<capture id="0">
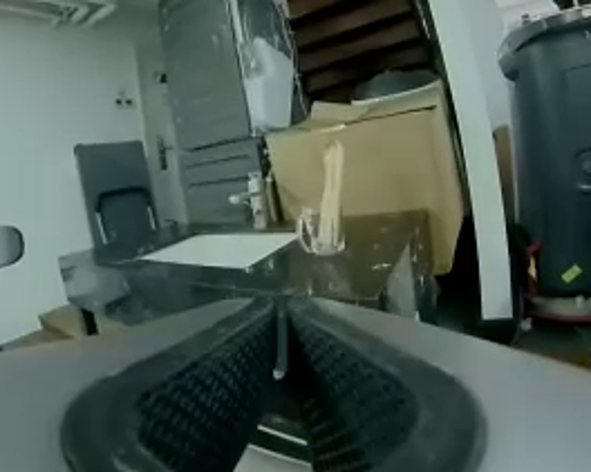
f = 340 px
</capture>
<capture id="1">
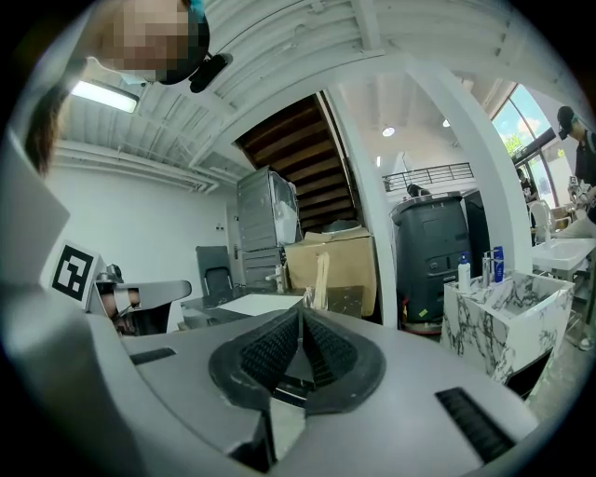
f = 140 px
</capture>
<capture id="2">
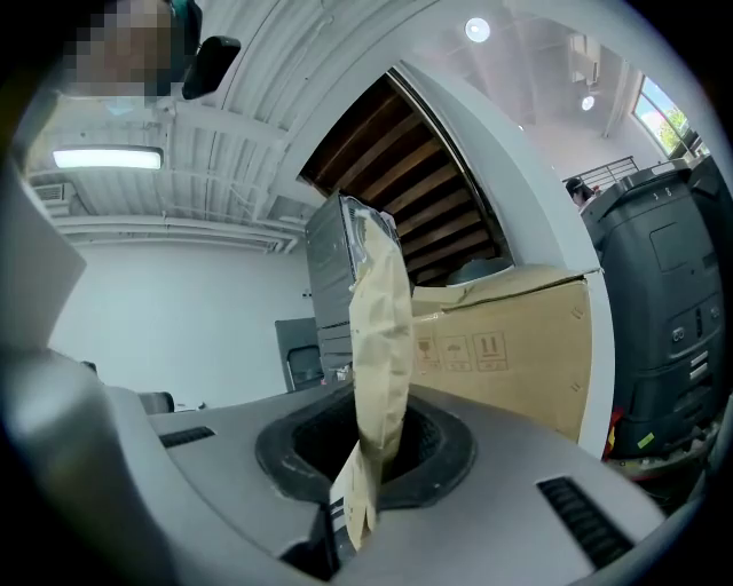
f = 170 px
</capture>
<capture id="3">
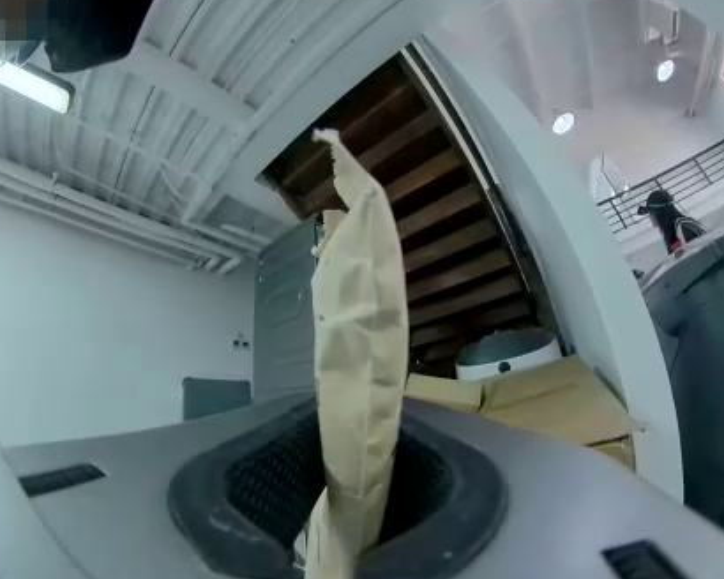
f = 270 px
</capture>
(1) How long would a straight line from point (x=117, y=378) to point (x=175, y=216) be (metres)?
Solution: 1.58 meters
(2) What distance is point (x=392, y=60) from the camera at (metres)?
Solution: 1.25 meters
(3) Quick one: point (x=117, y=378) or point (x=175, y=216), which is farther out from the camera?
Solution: point (x=175, y=216)
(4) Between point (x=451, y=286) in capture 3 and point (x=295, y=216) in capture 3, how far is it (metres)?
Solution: 1.41 meters
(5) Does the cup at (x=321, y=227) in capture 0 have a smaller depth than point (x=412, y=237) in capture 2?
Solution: yes
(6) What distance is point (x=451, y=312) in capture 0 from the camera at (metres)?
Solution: 1.31 meters
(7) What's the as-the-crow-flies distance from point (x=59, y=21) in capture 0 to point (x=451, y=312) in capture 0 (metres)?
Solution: 3.36 meters
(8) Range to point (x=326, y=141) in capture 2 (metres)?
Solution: 1.40 meters
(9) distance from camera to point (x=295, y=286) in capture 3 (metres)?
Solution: 1.14 meters
